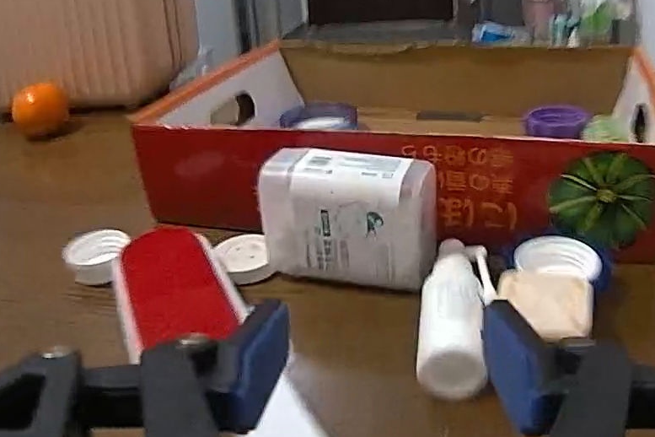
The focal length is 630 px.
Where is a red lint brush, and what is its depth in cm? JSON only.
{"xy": [175, 290], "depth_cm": 28.1}
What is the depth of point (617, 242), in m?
0.32
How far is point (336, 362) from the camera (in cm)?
27.2
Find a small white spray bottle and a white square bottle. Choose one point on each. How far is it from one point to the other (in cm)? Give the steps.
Small white spray bottle: at (449, 332), depth: about 24.7 cm
White square bottle: at (348, 218), depth: about 30.3 cm
Gap across the image: about 6.0 cm
Depth gap = 30.3 - 24.7 = 5.6 cm
Distance = sqrt(gap across the image^2 + depth gap^2) = sqrt(6.0^2 + 5.6^2) = 8.2 cm
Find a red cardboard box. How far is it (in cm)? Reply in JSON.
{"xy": [217, 172], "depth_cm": 37.4}
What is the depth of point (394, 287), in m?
0.32
